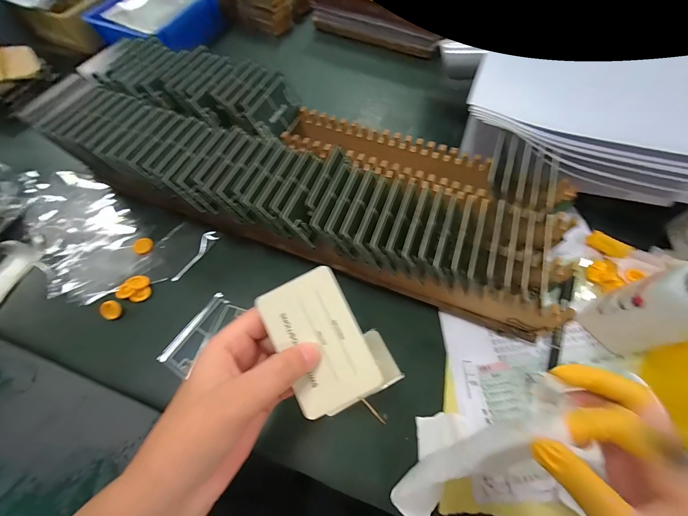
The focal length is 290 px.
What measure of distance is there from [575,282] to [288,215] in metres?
0.345

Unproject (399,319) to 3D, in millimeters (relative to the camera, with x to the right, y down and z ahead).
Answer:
(66, 74, 345)

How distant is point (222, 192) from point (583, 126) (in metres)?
0.437

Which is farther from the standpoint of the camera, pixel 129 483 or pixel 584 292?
pixel 584 292

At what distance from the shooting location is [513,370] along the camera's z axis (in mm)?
305

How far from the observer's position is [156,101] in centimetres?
34.9

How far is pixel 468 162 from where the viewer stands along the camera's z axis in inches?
13.63

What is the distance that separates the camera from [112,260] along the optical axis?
13.93 inches

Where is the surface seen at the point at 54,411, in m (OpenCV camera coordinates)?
(-0.937, 0.496, 0.934)

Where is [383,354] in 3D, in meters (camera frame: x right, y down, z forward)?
(0.043, 0.104, 0.310)

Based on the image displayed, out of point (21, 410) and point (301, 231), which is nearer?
point (301, 231)

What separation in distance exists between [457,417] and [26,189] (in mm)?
592

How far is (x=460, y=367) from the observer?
0.303m

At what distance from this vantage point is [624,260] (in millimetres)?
345

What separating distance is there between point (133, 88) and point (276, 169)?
0.727ft

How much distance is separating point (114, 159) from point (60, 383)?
1.113 meters

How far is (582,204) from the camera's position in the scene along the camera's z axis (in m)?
0.393

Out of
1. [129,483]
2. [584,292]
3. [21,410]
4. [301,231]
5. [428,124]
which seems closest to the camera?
[129,483]

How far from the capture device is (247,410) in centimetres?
15.5

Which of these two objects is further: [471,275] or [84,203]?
[84,203]

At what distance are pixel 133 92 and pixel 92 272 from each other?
219mm

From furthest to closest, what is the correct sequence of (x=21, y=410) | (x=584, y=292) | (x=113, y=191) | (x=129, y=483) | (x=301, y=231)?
1. (x=21, y=410)
2. (x=113, y=191)
3. (x=584, y=292)
4. (x=301, y=231)
5. (x=129, y=483)

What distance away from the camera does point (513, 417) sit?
0.281m
